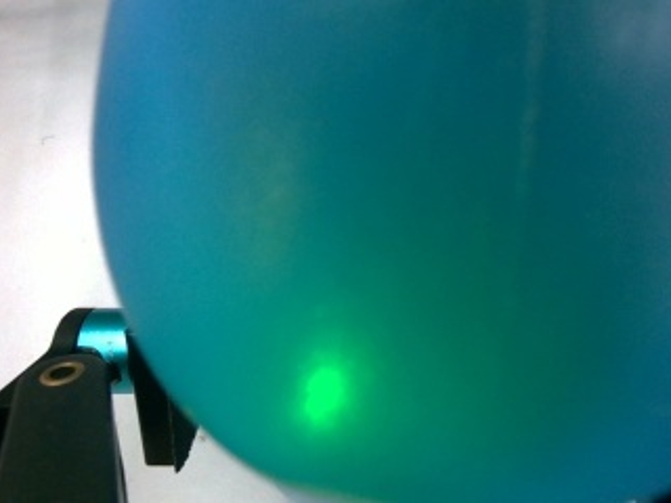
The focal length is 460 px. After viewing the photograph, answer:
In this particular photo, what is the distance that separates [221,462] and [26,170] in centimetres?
18.1

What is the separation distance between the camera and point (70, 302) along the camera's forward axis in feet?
0.632

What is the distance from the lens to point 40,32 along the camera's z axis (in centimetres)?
28.4

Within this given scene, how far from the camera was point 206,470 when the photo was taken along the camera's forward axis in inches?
6.43

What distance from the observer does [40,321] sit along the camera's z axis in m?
0.188

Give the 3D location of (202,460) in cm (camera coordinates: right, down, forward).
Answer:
(-4.9, 7.7, 16.5)

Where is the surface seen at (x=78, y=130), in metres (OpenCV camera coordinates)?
(-0.142, -0.067, 0.242)

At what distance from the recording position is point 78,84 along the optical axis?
259mm

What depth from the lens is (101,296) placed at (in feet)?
0.639

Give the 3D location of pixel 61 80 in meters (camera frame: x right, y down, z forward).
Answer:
(-0.164, -0.103, 0.261)

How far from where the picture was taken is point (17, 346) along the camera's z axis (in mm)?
182

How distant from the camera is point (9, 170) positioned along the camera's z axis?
22.7cm

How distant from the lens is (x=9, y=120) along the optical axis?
0.245 m
